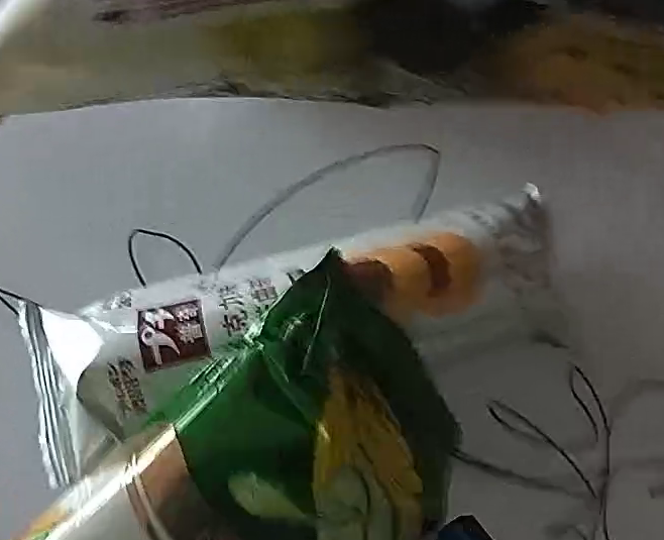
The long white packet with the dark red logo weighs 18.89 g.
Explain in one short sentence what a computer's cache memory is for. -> Cache memory keeps frequently used data close to the processor so it can be reached faster.
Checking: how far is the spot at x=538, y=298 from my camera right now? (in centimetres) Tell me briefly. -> The depth is 16.5 cm.
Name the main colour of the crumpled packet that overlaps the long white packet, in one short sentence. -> The crumpled packet is mainly green.
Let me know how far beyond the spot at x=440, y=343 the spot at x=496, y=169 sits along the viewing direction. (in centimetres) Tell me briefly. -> Roughly 2.8 cm farther from the camera.
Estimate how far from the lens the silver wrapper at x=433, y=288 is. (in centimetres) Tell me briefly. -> About 13.4 cm.
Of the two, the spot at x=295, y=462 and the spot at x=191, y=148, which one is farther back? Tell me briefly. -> Probably the spot at x=191, y=148.
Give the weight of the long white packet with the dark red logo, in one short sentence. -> The long white packet weighs 18.89 g.
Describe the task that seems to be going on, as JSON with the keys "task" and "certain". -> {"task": "picking up or sorting packaged items on a pale surface", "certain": false}
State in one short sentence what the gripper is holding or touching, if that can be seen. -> No gripper fingers can be clearly made out, so it can't be told whether anything is being held or touched.
